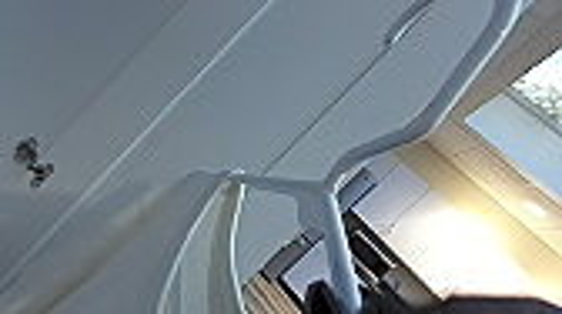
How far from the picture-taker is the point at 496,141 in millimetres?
2223

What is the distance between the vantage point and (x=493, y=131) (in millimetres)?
2230

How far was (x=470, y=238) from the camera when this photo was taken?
9.294ft

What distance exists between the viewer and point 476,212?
2.763 metres

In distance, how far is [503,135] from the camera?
2216mm

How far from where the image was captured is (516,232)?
2.690 m

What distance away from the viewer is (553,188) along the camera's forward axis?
2148 millimetres

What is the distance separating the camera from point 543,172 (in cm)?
216.0
